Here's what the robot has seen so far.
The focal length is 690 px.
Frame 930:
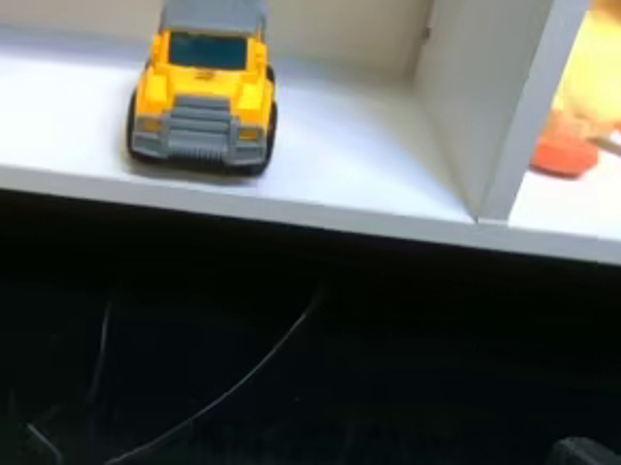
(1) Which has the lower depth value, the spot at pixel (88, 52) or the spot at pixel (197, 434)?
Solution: The spot at pixel (197, 434).
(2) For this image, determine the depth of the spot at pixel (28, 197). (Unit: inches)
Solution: Depth: 17.0 inches.
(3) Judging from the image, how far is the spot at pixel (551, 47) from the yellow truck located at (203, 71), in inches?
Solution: That's roughly 5.1 inches.
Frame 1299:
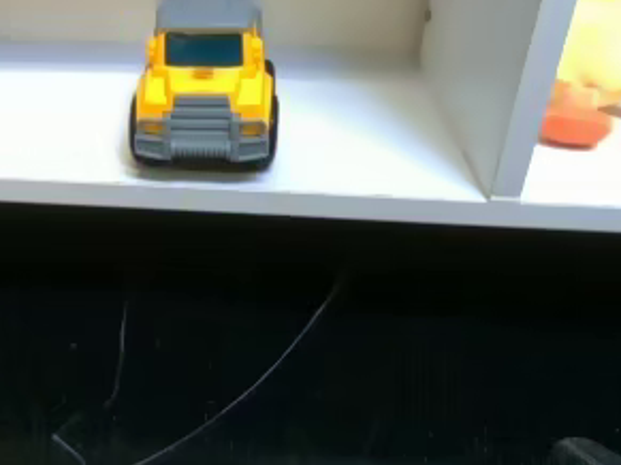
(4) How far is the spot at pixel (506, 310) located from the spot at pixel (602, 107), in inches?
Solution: Approximately 4.4 inches.
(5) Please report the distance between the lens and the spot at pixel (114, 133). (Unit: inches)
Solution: Roughly 13.1 inches.
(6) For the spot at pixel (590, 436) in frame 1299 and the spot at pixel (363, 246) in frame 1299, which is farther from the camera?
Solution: The spot at pixel (363, 246) in frame 1299 sits farther back.
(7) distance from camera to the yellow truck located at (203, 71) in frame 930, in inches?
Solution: The yellow truck located at (203, 71) in frame 930 sits about 11.1 inches away.
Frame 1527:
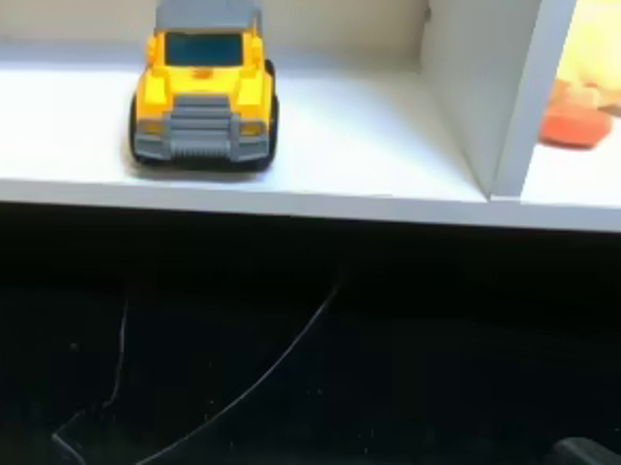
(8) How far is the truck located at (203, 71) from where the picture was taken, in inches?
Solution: Roughly 11.0 inches from the viewpoint.
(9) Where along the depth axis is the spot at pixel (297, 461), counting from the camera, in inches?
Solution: Somewhere near 11.3 inches.
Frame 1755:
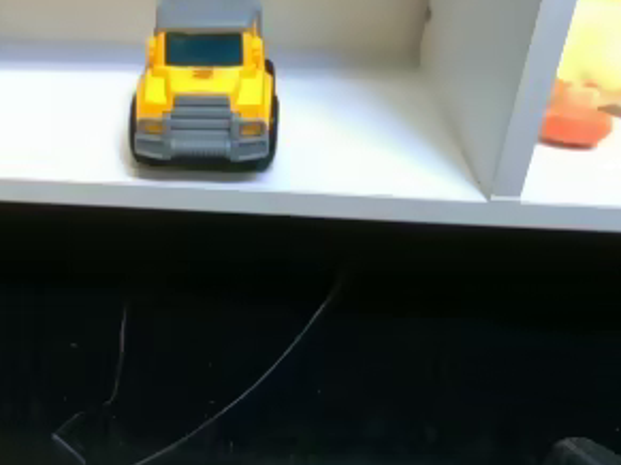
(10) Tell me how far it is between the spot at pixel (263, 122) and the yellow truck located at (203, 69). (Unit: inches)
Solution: My estimate is 1.3 inches.
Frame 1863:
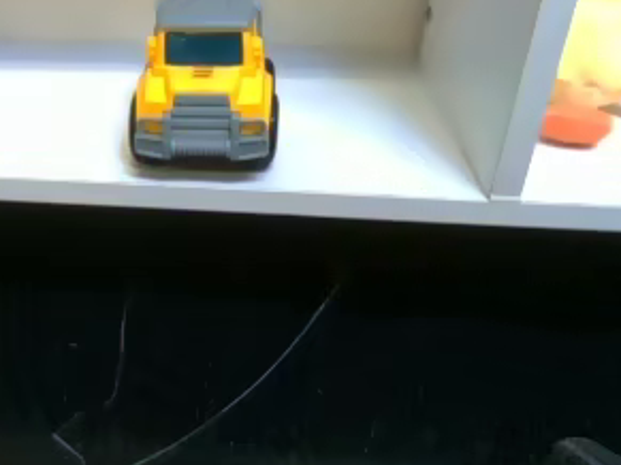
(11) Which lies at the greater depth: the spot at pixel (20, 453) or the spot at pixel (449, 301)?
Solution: The spot at pixel (449, 301) is further.
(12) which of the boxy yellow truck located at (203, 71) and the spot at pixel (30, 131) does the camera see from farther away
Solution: The spot at pixel (30, 131) is the farther one.
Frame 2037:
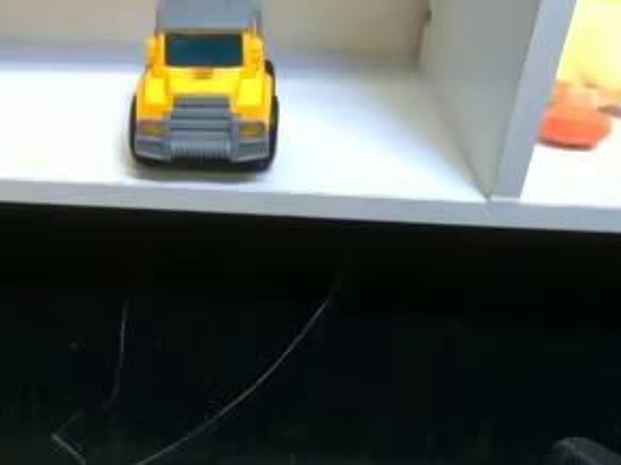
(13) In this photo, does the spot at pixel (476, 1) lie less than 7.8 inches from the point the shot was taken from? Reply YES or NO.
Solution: NO
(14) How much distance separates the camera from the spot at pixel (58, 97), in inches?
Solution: Estimated at 14.5 inches.
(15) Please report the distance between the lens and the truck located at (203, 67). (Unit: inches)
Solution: Close to 11.1 inches.
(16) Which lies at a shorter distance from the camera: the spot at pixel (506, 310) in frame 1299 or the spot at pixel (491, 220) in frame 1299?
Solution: Going with the spot at pixel (491, 220) in frame 1299.
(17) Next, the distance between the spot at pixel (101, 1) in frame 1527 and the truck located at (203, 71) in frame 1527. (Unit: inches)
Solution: It comes to 7.8 inches.
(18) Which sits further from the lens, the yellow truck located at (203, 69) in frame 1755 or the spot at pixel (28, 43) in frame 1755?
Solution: The spot at pixel (28, 43) in frame 1755 is further.
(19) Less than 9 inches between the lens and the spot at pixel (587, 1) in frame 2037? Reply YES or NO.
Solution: NO
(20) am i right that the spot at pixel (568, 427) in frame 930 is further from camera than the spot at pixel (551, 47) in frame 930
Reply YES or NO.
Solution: YES
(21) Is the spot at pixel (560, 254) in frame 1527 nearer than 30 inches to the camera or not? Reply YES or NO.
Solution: YES
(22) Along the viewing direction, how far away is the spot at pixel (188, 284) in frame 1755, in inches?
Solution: Somewhere near 15.1 inches.
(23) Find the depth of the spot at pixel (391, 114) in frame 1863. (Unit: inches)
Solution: That's 14.8 inches.
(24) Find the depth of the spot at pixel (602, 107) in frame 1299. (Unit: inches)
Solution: That's 15.0 inches.
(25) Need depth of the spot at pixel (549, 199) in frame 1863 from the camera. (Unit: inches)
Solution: That's 12.1 inches.
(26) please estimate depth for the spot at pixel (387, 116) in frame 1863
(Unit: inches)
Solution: Somewhere near 14.6 inches.
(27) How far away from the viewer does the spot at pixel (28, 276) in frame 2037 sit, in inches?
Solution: It's roughly 14.7 inches from the lens.
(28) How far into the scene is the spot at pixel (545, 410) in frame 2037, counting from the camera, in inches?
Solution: The spot at pixel (545, 410) in frame 2037 sits about 13.0 inches away.
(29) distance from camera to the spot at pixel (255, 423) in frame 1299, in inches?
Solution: The camera is 11.8 inches from the spot at pixel (255, 423) in frame 1299.
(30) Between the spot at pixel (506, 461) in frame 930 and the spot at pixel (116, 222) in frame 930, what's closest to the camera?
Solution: Going with the spot at pixel (506, 461) in frame 930.
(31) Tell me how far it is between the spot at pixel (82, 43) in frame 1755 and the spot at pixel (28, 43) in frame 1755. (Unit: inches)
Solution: It comes to 1.4 inches.
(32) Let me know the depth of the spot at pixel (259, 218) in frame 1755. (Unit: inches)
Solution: It's 17.6 inches away.
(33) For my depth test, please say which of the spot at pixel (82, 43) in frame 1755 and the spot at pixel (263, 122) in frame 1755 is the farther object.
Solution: That's the spot at pixel (82, 43) in frame 1755.
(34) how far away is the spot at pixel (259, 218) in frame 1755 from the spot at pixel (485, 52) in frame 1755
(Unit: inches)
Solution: It comes to 7.1 inches.
